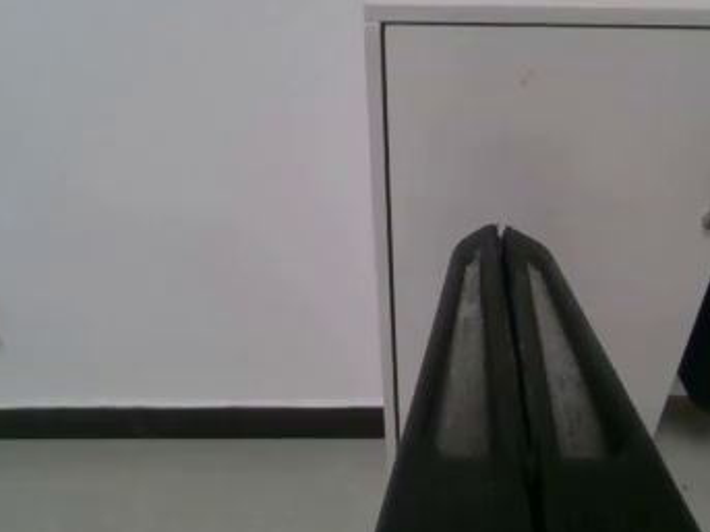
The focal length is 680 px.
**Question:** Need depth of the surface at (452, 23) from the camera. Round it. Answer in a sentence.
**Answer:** The depth of the surface at (452, 23) is 33 centimeters.

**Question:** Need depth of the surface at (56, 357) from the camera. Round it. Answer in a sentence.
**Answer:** The depth of the surface at (56, 357) is 90 centimeters.

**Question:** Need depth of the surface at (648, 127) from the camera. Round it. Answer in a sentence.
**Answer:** The depth of the surface at (648, 127) is 36 centimeters.

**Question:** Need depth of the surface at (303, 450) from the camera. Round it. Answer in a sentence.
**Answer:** The depth of the surface at (303, 450) is 95 centimeters.

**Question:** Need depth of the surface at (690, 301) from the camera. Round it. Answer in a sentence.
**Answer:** The depth of the surface at (690, 301) is 44 centimeters.

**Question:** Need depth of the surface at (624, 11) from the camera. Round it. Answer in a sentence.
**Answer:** The depth of the surface at (624, 11) is 32 centimeters.

